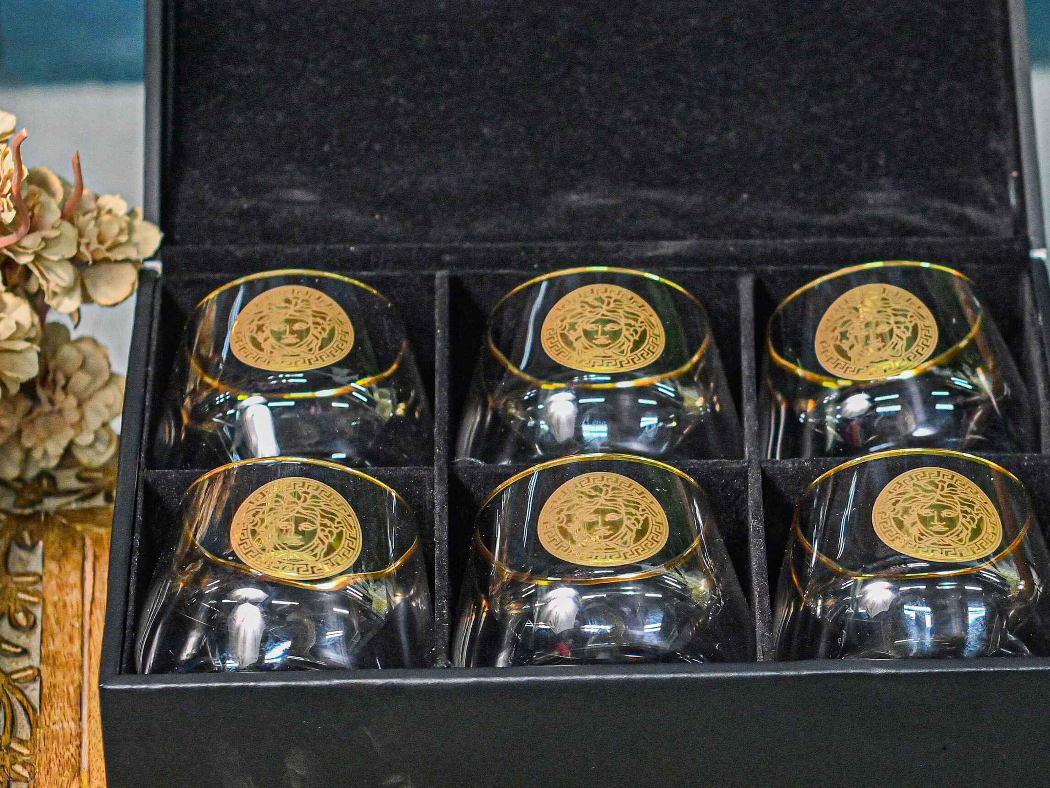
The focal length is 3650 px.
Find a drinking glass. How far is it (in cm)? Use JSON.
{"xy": [601, 572], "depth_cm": 115.1}
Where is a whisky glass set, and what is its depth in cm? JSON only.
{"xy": [597, 476], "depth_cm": 117.7}
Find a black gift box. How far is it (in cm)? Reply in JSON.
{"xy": [589, 118], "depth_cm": 133.3}
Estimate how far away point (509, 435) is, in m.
1.244
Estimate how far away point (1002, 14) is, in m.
1.325
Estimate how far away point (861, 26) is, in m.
1.332
